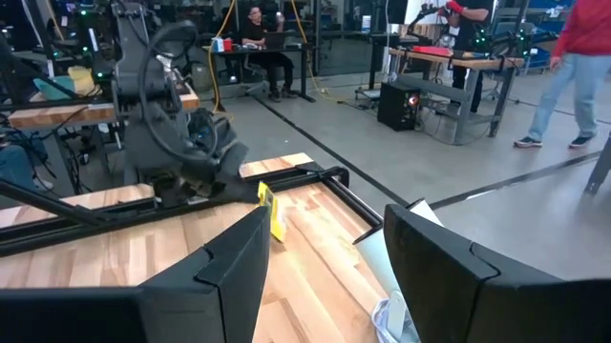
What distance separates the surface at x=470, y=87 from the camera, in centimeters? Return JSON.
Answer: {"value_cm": 302.0}
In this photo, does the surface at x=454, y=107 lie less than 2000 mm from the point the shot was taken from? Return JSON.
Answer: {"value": false}
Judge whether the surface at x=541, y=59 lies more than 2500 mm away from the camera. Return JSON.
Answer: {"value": true}
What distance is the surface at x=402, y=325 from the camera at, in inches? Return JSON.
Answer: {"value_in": 14.0}
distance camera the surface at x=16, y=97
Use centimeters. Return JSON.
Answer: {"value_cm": 142.4}
